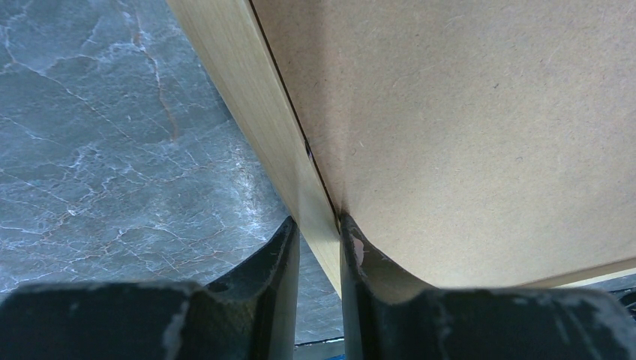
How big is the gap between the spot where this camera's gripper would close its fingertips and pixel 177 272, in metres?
0.088

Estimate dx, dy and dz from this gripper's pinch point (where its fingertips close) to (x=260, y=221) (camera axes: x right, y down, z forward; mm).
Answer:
(-28, 0, 3)

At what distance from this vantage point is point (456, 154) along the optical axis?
5.19 inches

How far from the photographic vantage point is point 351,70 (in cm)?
9.8

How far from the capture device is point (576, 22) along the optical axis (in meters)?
0.096

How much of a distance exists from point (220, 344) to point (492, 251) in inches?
8.25

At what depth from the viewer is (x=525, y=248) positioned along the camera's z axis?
0.206 m

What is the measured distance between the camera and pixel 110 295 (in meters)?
0.033

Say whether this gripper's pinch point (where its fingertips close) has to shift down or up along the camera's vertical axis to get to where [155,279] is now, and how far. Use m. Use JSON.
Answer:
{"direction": "down", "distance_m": 0.036}

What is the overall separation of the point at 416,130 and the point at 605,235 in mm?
182

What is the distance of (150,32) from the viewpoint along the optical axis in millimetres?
84

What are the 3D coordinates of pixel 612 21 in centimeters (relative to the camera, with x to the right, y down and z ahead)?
(8.9, -4.9, 9.9)

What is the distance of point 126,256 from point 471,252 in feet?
0.629

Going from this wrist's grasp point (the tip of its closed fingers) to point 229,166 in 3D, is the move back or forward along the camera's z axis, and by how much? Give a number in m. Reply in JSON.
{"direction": "back", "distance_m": 0.026}

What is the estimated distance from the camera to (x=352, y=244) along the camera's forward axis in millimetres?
104

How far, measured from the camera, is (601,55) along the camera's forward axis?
0.348ft

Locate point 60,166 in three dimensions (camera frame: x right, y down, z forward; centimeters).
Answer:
(-9.1, -0.5, 11.1)

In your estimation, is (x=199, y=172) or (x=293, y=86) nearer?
(x=293, y=86)

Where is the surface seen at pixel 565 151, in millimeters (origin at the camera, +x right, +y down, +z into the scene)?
(106, -13, 140)

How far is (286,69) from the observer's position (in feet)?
0.311

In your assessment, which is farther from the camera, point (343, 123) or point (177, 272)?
point (177, 272)

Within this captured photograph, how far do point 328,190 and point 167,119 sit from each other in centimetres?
6.6

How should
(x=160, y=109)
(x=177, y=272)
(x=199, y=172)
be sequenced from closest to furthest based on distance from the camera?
1. (x=160, y=109)
2. (x=199, y=172)
3. (x=177, y=272)

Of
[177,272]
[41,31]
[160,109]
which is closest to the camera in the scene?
[41,31]

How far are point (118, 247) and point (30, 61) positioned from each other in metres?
0.093

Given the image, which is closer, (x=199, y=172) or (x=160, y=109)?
(x=160, y=109)

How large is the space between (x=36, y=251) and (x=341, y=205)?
13.8cm
